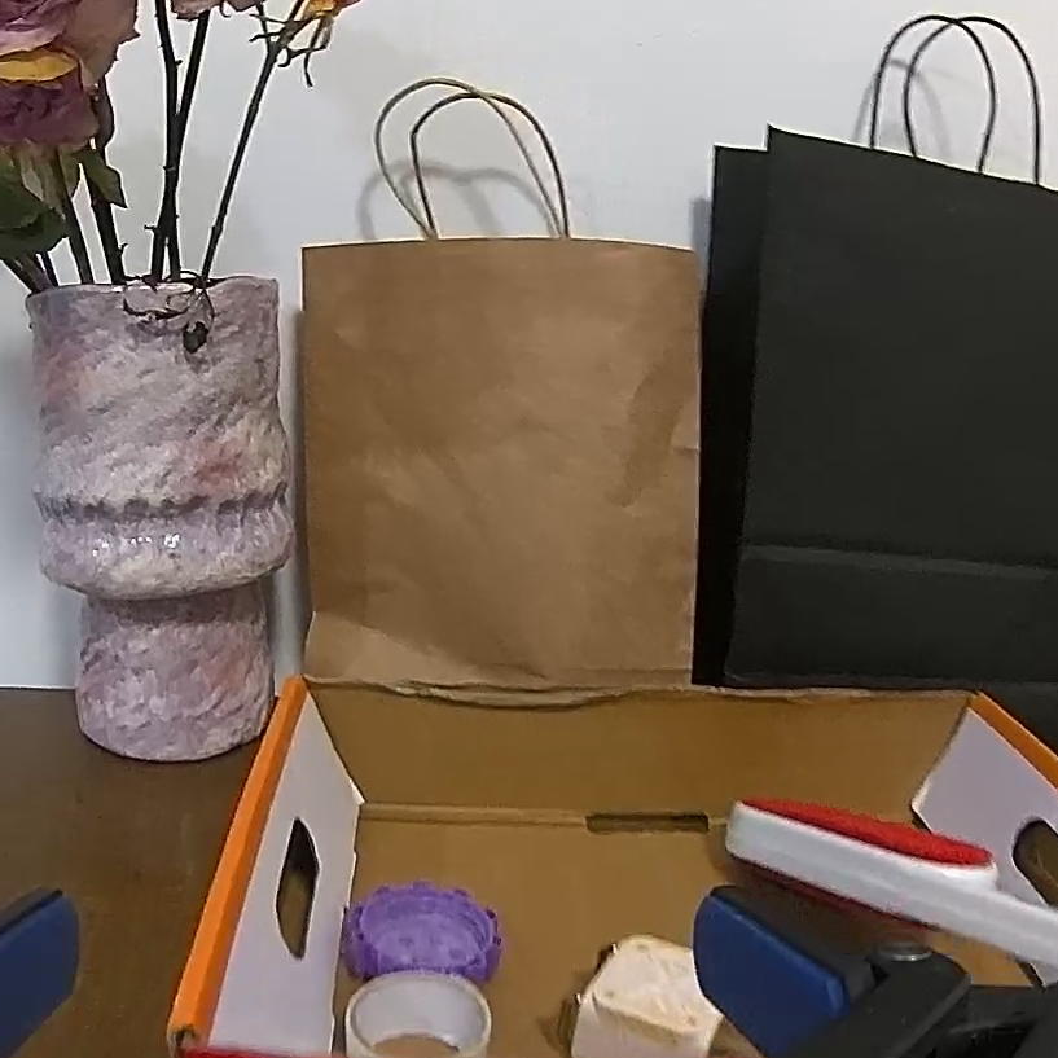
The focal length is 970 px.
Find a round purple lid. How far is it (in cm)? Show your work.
Location: (396, 929)
Edges: (342, 929), (500, 934)
Size in pixels = √((500 − 342)² + (934 − 929)²) = 158 px
Actual size ≈ 5.5 cm
Distance = focal length × actual size ÷ size in pixels = 970 × 5.5 ÷ 158 = 33.8 cm
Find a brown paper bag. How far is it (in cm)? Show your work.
Location: (497, 438)
Edges: (303, 383), (698, 383)
Size in pixels = 698 − 303 = 395 px
Actual size ≈ 20.2 cm
Distance = focal length × actual size ÷ size in pixels = 970 × 20.2 ÷ 395 = 49.6 cm
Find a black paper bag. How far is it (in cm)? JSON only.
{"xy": [936, 356], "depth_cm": 39.1}
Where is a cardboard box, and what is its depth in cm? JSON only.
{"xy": [576, 819], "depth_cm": 43.1}
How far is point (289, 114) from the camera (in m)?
0.468
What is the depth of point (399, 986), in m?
0.291
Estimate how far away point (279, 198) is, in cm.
48.7
